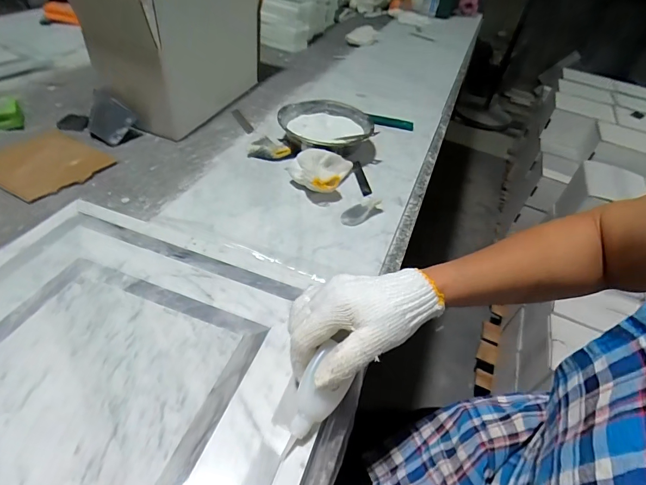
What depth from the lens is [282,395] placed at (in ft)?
1.120

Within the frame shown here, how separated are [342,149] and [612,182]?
43.90 inches

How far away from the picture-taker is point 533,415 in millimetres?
361

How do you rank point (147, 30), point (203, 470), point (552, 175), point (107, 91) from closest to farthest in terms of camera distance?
point (203, 470)
point (147, 30)
point (107, 91)
point (552, 175)

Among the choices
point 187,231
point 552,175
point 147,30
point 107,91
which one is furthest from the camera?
point 552,175

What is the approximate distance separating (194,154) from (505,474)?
0.625 meters

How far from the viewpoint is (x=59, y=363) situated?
0.341 metres

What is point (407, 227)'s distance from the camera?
574mm

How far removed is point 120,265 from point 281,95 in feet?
1.957

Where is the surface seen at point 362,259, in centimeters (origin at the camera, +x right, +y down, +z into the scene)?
(5.3, 2.3, 49.9)

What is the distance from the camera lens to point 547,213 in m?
1.485

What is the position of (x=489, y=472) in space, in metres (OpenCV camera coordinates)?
(0.152, 0.210, 0.347)

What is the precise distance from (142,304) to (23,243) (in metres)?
0.184

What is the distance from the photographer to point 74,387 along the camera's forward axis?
0.326 meters

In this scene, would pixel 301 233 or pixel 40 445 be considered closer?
pixel 40 445

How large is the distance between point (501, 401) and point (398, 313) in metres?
0.195

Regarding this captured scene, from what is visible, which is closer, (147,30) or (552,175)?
(147,30)

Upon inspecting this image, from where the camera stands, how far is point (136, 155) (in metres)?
0.648

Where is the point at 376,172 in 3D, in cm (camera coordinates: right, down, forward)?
(9.3, -12.3, 66.1)

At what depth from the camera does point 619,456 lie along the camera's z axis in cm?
18.2

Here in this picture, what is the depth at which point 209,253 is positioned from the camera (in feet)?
1.515

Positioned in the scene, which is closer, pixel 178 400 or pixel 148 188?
pixel 178 400

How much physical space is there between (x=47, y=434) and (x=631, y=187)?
160.9cm
